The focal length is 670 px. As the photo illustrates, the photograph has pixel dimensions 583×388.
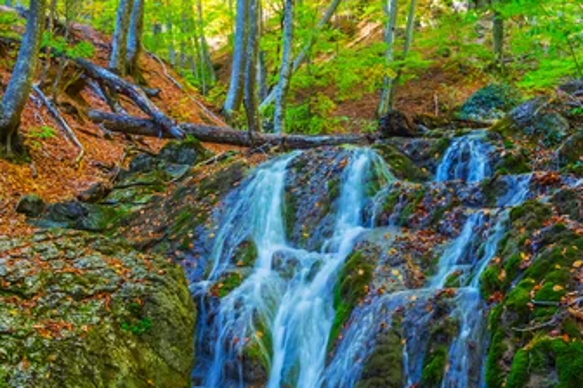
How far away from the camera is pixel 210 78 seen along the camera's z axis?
27933 mm

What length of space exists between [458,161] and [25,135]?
8177 millimetres

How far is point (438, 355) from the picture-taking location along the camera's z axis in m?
6.56

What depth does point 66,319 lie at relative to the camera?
19.4 feet

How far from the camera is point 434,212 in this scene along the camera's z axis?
9131 mm

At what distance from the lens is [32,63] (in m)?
11.8

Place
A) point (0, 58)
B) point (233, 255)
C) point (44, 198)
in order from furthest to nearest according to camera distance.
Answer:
point (0, 58) → point (44, 198) → point (233, 255)

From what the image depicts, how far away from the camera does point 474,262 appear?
7751 millimetres

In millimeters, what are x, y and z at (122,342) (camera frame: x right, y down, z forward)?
(-1556, 1364, 6018)

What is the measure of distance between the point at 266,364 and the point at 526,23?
20648 mm

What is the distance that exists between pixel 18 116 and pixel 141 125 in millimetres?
4380

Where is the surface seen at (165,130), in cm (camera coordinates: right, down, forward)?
(-308, -155, 1604)

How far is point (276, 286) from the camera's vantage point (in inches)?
340

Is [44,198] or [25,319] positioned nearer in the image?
[25,319]

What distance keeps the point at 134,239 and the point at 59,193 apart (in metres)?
2.38

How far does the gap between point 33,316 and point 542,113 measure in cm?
884

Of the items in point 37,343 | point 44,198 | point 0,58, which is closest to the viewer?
point 37,343

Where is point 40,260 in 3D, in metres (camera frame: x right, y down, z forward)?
(-2.64, 0.71, 6.80)

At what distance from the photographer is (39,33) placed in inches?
463

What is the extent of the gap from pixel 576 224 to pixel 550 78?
8471mm

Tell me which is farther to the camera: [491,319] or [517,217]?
[517,217]

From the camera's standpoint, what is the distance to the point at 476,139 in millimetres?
11317

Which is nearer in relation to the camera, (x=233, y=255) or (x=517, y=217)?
(x=517, y=217)
